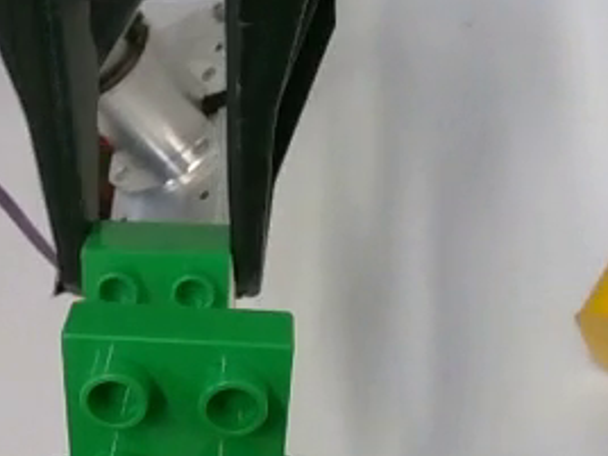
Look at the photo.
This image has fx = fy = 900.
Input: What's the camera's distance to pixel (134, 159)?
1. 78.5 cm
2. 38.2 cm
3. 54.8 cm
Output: 3.
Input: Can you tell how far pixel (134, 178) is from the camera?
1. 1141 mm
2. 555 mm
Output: 2.
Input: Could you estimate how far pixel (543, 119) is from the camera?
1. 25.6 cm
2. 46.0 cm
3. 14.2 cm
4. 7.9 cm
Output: 2.
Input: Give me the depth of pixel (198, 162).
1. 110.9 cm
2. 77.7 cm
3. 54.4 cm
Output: 3.
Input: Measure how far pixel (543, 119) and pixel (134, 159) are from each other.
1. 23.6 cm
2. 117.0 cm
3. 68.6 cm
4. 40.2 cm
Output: 1.
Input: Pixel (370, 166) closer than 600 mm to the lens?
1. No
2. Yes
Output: 2.
